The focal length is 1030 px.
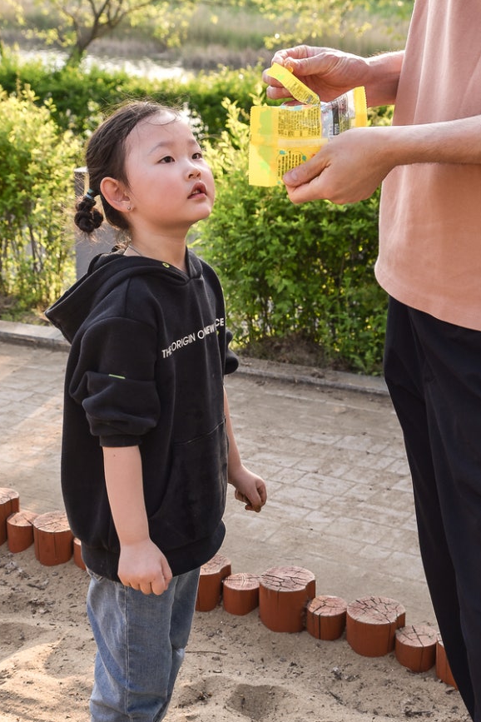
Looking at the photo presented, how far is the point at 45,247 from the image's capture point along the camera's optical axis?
24.8 ft

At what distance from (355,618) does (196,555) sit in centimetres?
105

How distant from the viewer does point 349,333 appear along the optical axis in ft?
19.3

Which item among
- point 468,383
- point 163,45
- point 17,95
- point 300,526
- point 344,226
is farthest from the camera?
point 163,45

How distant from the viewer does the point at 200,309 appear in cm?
227

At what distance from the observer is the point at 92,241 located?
239cm

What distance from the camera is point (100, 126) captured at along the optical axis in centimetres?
229

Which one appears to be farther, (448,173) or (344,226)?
(344,226)

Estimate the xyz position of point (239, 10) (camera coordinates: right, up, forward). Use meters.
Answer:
(-0.04, 9.03, 26.81)

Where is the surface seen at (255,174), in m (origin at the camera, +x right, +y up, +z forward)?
(0.03, 0.36, 2.01)

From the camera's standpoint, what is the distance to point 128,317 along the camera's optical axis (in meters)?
2.09

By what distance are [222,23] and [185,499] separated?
84.6 feet

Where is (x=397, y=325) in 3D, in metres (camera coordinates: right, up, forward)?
(0.31, 0.07, 2.09)

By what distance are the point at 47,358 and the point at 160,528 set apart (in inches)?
162

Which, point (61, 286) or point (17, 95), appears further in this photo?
point (17, 95)

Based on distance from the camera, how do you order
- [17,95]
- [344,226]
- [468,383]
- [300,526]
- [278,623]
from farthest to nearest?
[17,95] > [344,226] > [300,526] > [278,623] > [468,383]

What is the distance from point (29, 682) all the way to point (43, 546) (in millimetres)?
779

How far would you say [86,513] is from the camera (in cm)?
225

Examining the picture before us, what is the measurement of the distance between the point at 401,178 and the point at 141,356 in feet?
2.04

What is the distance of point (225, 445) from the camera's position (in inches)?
96.0

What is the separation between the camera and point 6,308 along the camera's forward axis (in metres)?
7.22

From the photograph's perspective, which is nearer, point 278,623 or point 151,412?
point 151,412

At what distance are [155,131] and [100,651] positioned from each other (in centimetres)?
117
